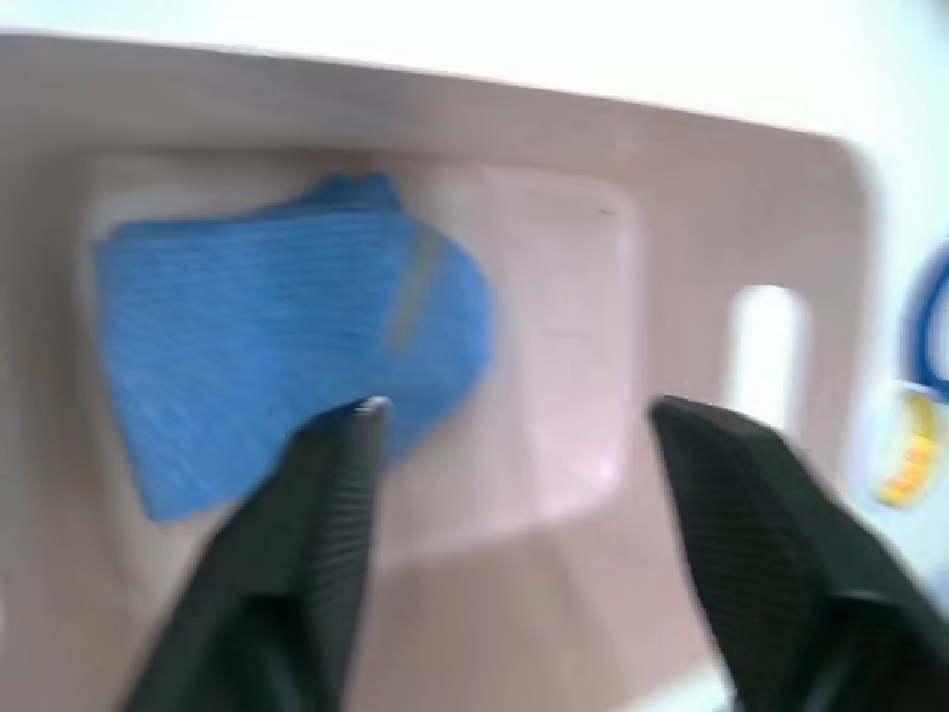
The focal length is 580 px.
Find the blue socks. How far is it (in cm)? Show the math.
Position in the image: (283, 340)
Endpoints: (108, 383), (484, 279)
Span in pixels = sqrt((484 - 108)^2 + (383 - 279)^2) = 390 px
Actual span: about 11.2 cm
Depth = focal length * actual span / span in pixels = 580 * 11.2 / 390 = 16.7 cm
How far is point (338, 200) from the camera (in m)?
0.166
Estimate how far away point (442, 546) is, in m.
0.226
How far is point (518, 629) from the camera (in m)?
0.185
